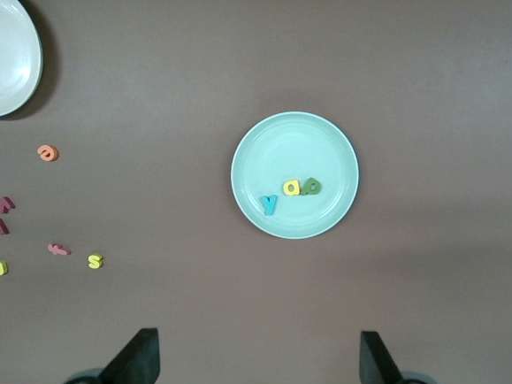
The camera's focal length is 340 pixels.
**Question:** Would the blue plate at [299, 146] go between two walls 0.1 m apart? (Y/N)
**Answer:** N

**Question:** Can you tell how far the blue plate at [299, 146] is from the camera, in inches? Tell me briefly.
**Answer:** Looking through the camera, the blue plate at [299, 146] is about 21.4 in away.

